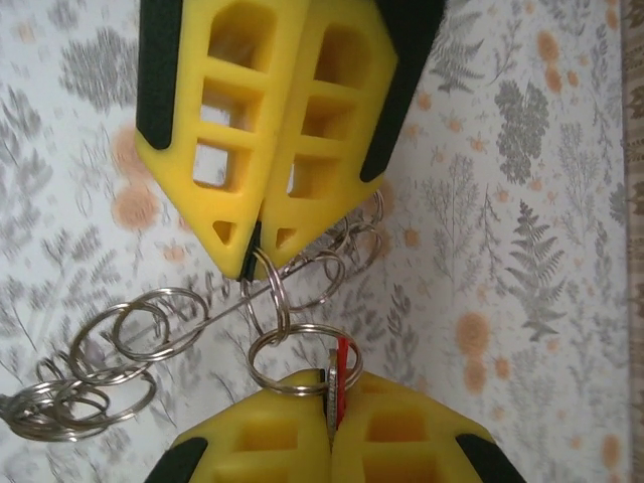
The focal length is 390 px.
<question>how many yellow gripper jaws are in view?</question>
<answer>two</answer>
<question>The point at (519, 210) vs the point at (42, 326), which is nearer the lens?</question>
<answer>The point at (42, 326)</answer>
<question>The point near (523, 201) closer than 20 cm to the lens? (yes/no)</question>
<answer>No</answer>
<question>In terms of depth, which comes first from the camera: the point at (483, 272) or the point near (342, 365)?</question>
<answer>The point near (342, 365)</answer>
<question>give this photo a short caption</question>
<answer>yellow gripper fingers and linked metal rings</answer>
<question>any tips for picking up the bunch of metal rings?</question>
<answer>lift slowly so they don't tangle</answer>
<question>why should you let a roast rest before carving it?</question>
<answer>resting helps the meat hold on to its juices when you slice it.</answer>
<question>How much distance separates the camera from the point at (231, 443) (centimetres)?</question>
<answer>6.3 cm</answer>
